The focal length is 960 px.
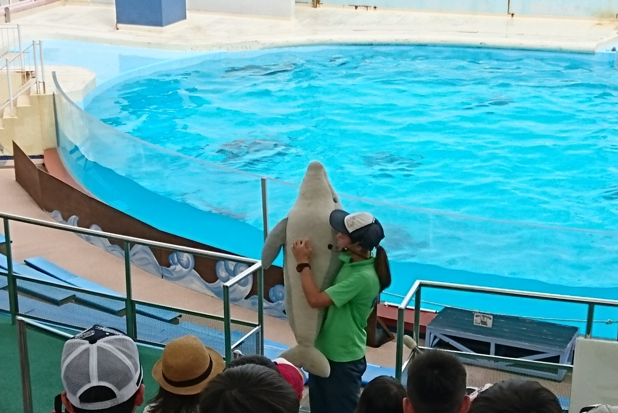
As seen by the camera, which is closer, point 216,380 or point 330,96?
point 216,380

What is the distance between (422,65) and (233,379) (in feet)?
54.1

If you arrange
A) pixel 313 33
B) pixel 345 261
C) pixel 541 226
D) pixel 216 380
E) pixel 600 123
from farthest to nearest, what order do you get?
pixel 313 33
pixel 600 123
pixel 541 226
pixel 345 261
pixel 216 380

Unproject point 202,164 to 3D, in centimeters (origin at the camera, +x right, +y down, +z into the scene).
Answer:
(-97, -38, 882)

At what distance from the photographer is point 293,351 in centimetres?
413

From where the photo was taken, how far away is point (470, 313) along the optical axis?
558 centimetres

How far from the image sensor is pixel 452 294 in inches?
290

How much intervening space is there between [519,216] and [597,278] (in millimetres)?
4427

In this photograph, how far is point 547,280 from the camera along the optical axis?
7521mm

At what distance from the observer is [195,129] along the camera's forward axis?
1512 cm

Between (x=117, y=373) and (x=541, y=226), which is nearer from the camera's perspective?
(x=117, y=373)

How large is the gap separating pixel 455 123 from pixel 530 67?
3.53 m

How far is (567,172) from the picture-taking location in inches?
513

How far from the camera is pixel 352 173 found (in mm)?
13170

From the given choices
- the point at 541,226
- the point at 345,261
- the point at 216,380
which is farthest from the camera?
the point at 541,226

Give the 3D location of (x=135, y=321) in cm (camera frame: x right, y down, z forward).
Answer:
(-92, 61, 513)

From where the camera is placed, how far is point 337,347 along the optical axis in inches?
163

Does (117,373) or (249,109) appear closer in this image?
(117,373)

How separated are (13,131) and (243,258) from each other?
862 cm

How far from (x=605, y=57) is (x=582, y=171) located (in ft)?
18.5

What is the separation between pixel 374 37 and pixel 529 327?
1435 centimetres

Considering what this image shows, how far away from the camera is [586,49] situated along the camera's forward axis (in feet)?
58.8

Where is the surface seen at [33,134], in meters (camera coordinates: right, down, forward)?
(-3.61, -0.94, 12.85)
